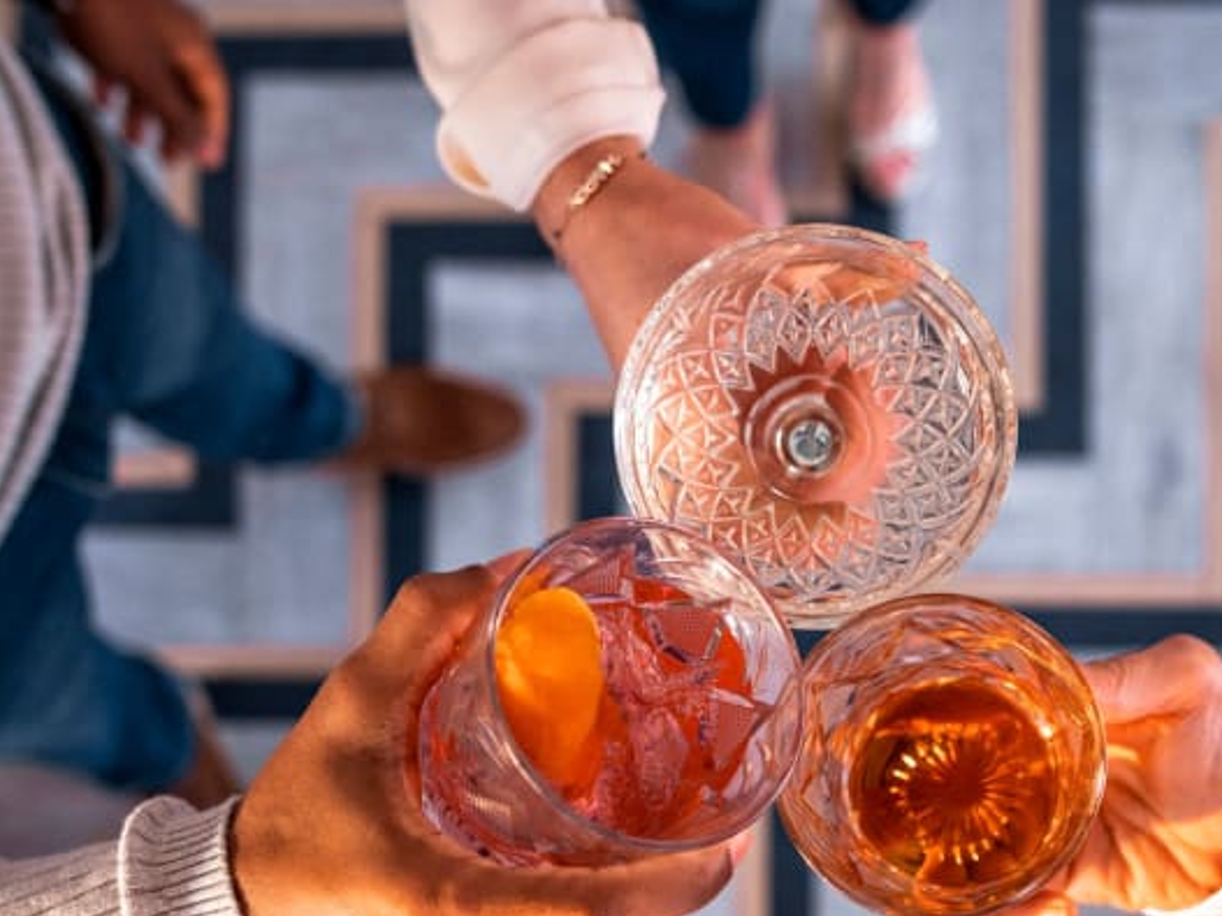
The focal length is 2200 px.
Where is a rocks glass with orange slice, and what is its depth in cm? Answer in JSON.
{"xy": [611, 703], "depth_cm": 60.8}
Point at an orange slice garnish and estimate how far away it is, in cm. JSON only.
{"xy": [553, 680], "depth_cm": 59.1}
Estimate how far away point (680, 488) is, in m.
0.67
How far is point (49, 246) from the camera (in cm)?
77.4
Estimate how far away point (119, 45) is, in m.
0.90
